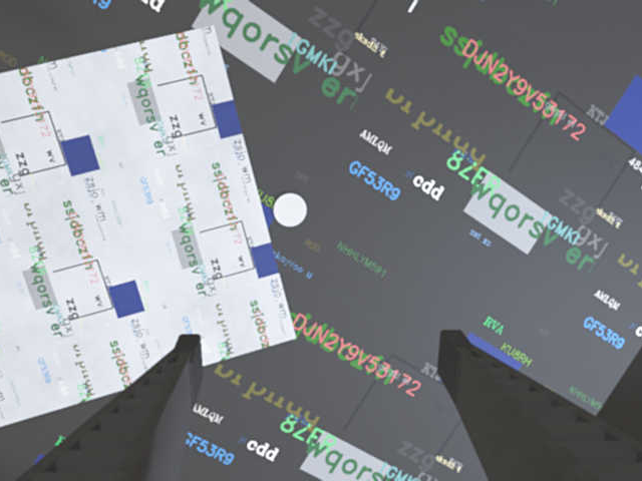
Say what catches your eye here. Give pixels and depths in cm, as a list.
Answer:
- coin (290, 209): 32.8 cm

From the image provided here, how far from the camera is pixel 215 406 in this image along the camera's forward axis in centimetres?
33.7

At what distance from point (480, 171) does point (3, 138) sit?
0.31m

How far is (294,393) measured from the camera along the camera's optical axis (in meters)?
0.35

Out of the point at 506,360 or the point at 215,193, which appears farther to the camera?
the point at 506,360

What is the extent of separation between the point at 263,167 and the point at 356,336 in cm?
13.4

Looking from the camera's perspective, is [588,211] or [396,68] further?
[588,211]

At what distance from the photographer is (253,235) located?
0.33m

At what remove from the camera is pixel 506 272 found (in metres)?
0.37

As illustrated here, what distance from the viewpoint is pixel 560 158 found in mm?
367

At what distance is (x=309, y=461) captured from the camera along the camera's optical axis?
0.36 m

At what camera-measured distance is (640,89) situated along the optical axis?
37.3cm

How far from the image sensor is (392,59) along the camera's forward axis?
331 millimetres

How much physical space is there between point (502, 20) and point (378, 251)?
0.574 ft

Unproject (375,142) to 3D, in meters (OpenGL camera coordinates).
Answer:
(0.036, 0.065, -0.336)

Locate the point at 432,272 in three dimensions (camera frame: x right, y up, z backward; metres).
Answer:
(0.079, -0.022, -0.358)

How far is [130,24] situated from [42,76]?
6.1 cm
